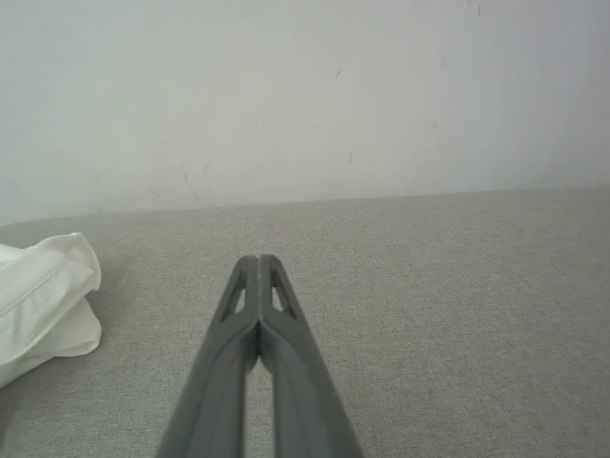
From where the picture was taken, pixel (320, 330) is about 266 mm away.
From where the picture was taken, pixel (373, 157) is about 584 mm away.
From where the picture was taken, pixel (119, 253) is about 348 mm away.
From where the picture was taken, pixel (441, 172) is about 612 mm away.
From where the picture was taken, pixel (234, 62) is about 477 mm away.
